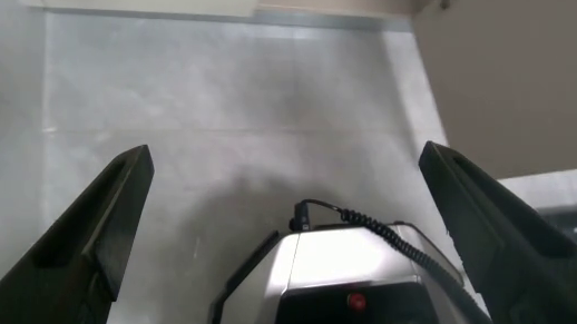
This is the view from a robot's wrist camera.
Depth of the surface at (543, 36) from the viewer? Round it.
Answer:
60cm
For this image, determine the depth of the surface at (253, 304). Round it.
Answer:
54cm
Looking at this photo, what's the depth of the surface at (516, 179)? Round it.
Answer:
100cm
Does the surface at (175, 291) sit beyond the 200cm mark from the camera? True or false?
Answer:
false
